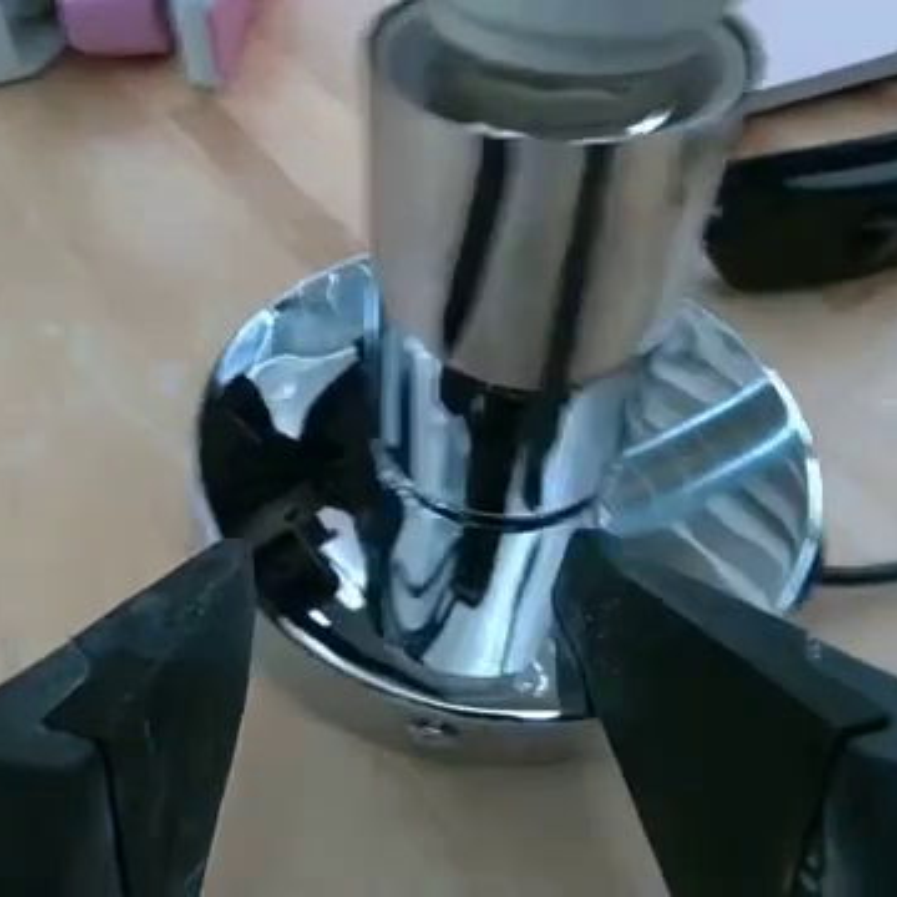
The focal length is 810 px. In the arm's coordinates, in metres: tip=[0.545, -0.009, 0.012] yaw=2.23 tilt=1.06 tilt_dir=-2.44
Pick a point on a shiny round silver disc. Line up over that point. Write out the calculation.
Shiny round silver disc: at (290, 482)
Where the gripper would land: (421, 608)
Gap right in the image ≈ -0.019 m
Gap up in the image ≈ 0.021 m
Image right, in the arm's axes = (cos(yaw), sin(yaw)) = (cos(2.23), sin(2.23)) = (-0.612, 0.790)
Image up, in the arm's axes = (-sin(yaw), cos(yaw)) = (-0.790, -0.612)
Move = gap right · image right + gap up · image up = -0.019 · (-0.612, 0.790) + 0.021 · (-0.790, -0.612) = (-0.005, -0.028) m
New position = tip + move = (0.545, -0.009) + (-0.005, -0.028) = (0.540, -0.037) m
Length of the move = √((-0.005)² + (-0.028)²) = 0.028 m
Already lined up (within 0.02 m)? 0.028 ≥ 0.02, so no
